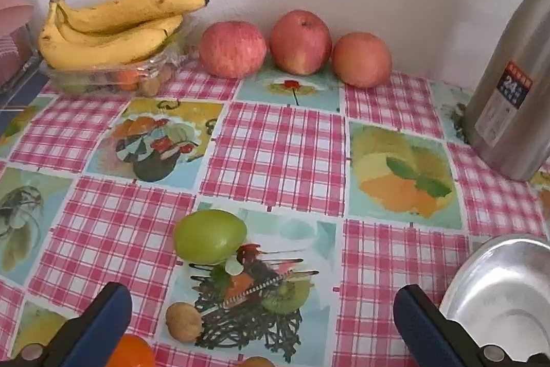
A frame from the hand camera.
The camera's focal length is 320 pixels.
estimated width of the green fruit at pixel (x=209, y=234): 5.1 centimeters.
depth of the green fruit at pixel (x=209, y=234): 20.9 centimeters.
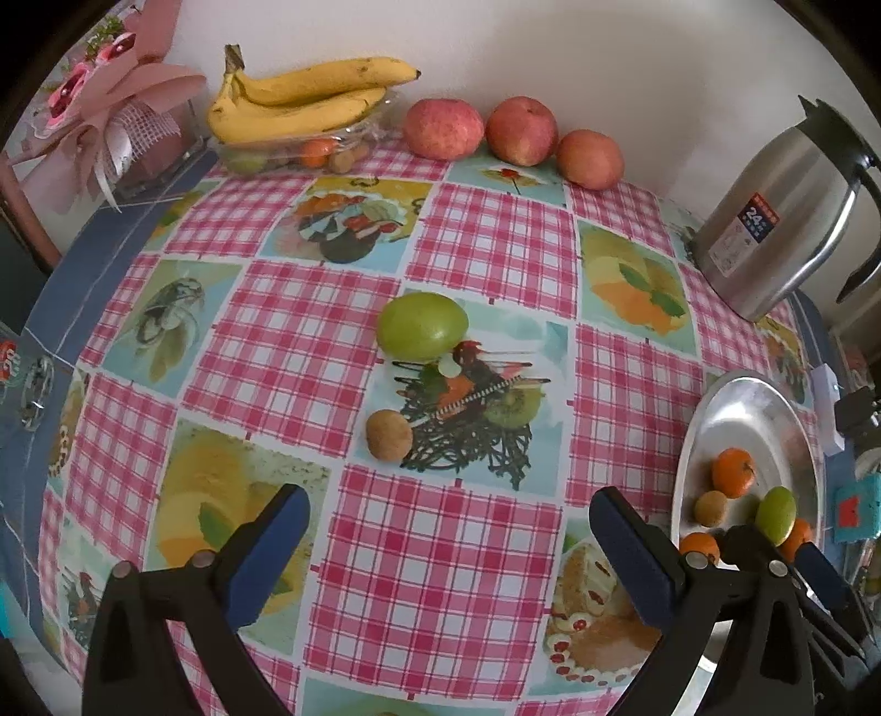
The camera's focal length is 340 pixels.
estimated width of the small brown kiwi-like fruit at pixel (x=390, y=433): 2.3 centimeters.
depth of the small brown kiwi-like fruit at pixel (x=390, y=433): 16.2 centimeters.
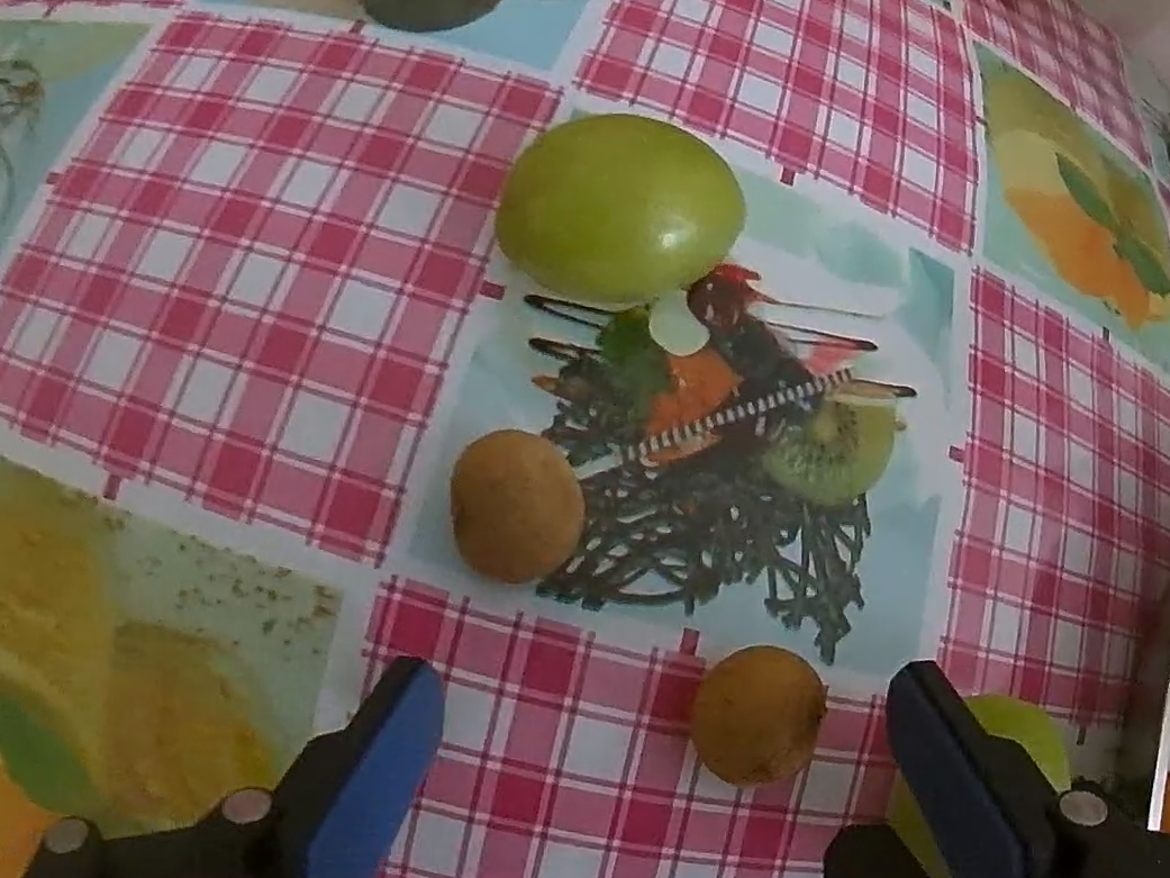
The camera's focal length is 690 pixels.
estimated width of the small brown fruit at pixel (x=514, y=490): 2.3 centimeters.
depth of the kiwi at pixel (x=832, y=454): 15.3 centimeters.
